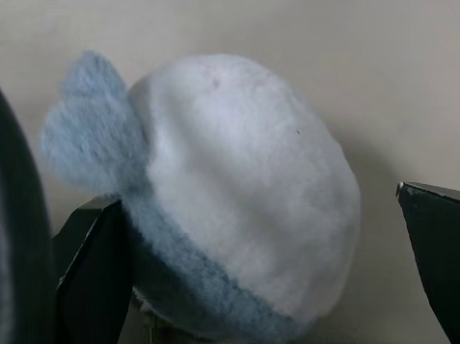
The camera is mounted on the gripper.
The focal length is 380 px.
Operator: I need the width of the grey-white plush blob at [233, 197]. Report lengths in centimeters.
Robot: 5.1cm
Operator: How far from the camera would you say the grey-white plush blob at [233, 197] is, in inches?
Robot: 2.9in
